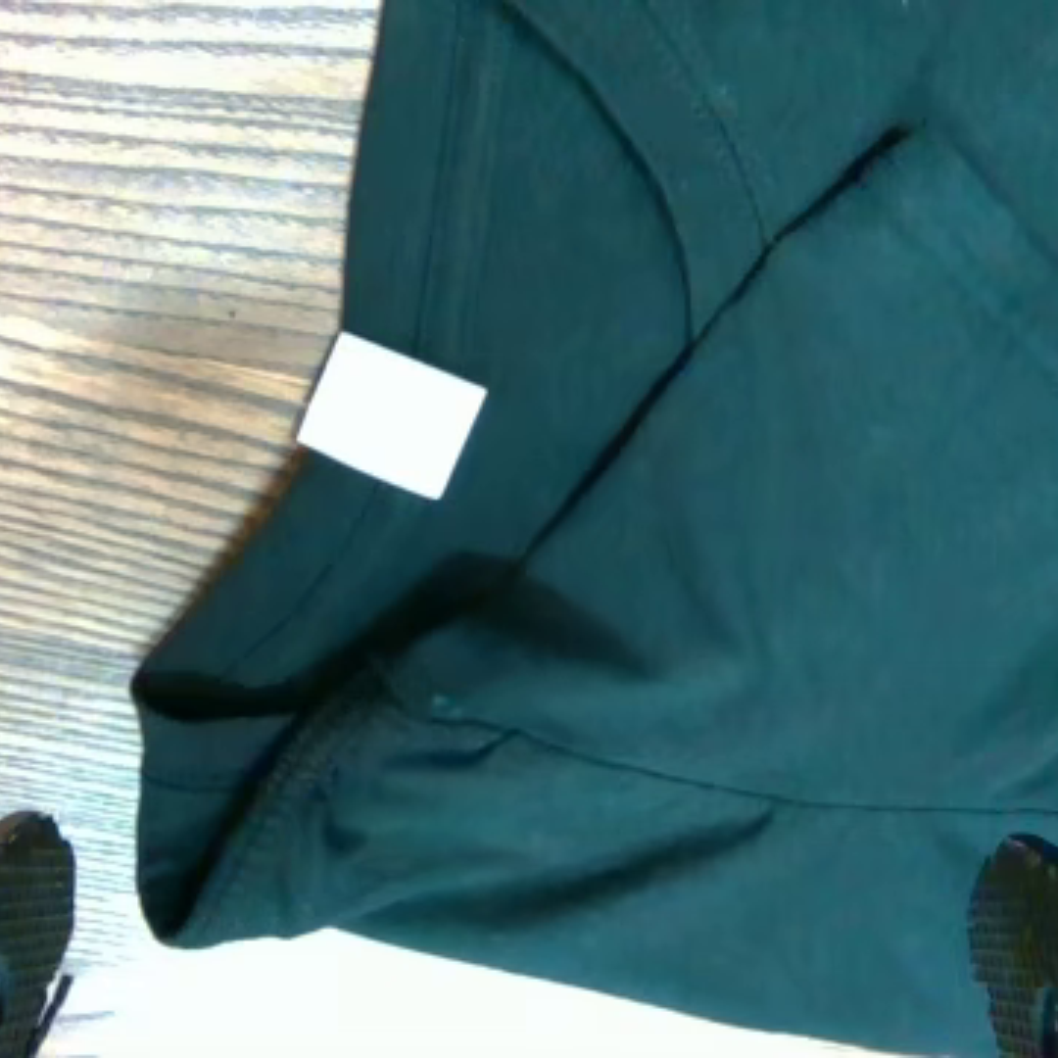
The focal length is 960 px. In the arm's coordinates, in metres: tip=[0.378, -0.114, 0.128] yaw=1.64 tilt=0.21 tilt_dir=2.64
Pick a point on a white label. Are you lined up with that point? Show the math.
White label: pixel (392, 409)
Going straight down, the gripper lands at: (461, 514)
Offset right in the image ≈ -0.015 m
Offset up in the image ≈ 0.025 m
Image right, in the arm's axes = (cos(yaw), sin(yaw)) = (cos(1.64), sin(1.64)) = (-0.069, 0.998)
Image up, in the arm's axes = (-sin(yaw), cos(yaw)) = (-0.998, -0.069)
Move = offset right × image right + offset up × image up = -0.015 × (-0.069, 0.998) + 0.025 × (-0.998, -0.069) = (-0.024, -0.017) m
Goal = tip + move = (0.378, -0.114) + (-0.024, -0.017) = (0.354, -0.131) m
Length of the move = √((-0.024)² + (-0.017)²) = 0.029 m
Lined up (within 0.02 m)? 0.029 ≥ 0.02, so no
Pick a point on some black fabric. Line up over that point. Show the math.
Black fabric: pixel (933, 548)
Going straight down, the gripper lands at: (461, 514)
Offset right in the image ≈ 0.118 m
Offset up in the image ≈ -0.010 m
Image right, in the arm's axes = (cos(yaw), sin(yaw)) = (cos(1.64), sin(1.64)) = (-0.069, 0.998)
Image up, in the arm's axes = (-sin(yaw), cos(yaw)) = (-0.998, -0.069)
Move = offset right × image right + offset up × image up = 0.118 × (-0.069, 0.998) + (-0.010) × (-0.998, -0.069) = (0.002, 0.118) m
Goal = tip + move = (0.378, -0.114) + (0.002, 0.118) = (0.380, 0.004) m
Length of the move = √(0.002² + 0.118²) = 0.118 m
Lined up to begin with (within 0.02 m)? 0.118 ≥ 0.02, so no
